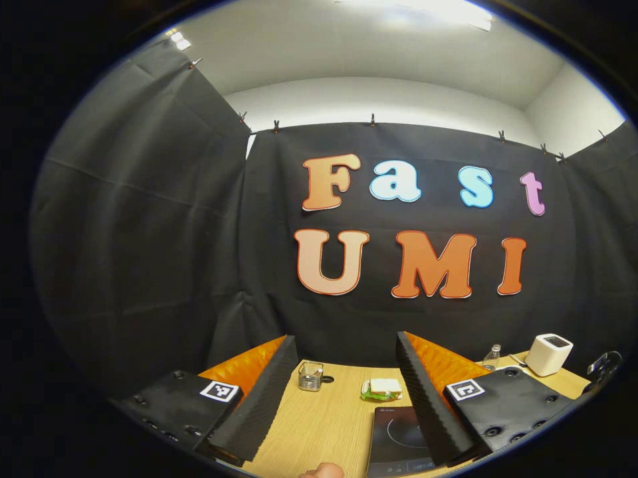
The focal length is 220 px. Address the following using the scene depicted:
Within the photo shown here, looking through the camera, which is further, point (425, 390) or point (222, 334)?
point (222, 334)

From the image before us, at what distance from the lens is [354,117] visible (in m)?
1.069

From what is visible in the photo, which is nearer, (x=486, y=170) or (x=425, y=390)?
(x=425, y=390)

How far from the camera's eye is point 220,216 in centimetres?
78.0

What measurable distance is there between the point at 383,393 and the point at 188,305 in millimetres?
693

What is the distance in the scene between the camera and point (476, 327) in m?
0.655

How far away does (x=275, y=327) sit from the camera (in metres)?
0.891

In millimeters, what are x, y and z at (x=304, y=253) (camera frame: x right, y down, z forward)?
(-60, 67, 880)

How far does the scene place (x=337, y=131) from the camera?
3.136 ft

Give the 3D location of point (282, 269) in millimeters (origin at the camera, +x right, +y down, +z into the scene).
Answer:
(-159, 151, 907)

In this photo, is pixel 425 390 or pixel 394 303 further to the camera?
pixel 394 303

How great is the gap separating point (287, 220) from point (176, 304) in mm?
598

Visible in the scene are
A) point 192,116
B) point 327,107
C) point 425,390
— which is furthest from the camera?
point 327,107

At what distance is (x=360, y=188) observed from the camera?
2.844ft

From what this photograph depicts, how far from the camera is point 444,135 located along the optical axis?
811 mm

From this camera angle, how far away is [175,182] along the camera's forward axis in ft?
1.808

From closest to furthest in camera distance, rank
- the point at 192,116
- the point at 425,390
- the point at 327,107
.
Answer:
the point at 425,390
the point at 192,116
the point at 327,107

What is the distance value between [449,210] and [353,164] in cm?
47.7

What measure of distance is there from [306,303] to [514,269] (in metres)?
0.970

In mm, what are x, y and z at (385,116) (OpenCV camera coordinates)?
(342, -766, 938)

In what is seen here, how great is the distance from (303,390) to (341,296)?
17.49 inches

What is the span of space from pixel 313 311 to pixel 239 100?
2.093 m

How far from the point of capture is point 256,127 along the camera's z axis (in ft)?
3.826
